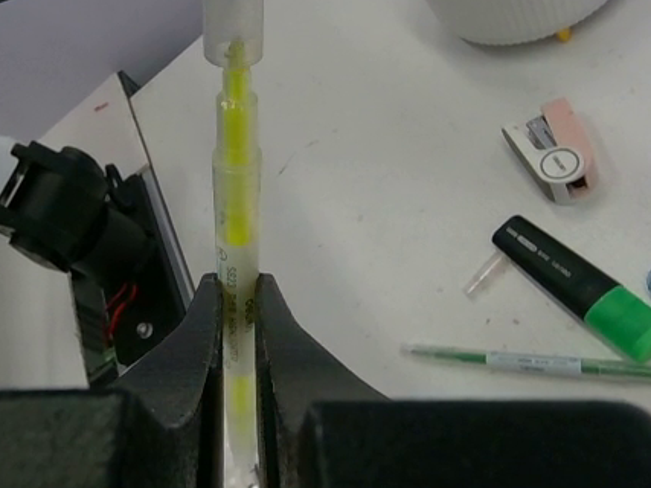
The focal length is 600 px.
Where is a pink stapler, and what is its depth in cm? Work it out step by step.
Position in the image: (552, 147)
Opposite edges: (536, 118), (580, 197)
Size in the image = sqrt((580 - 536)^2 + (197 - 118)^2) = 90 px
Real size ≈ 5.6 cm
Distance = focal length * real size / size in the image = 600 * 5.6 / 90 = 37.3 cm
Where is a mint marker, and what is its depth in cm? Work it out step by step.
Position in the image: (574, 281)
Opposite edges: (566, 308), (596, 269)
Size in the image = sqrt((596 - 566)^2 + (308 - 269)^2) = 49 px
Real size ≈ 2.6 cm
Distance = focal length * real size / size in the image = 600 * 2.6 / 49 = 31.8 cm
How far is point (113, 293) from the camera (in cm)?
53.1
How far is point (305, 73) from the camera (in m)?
0.559
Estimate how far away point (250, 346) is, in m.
0.134
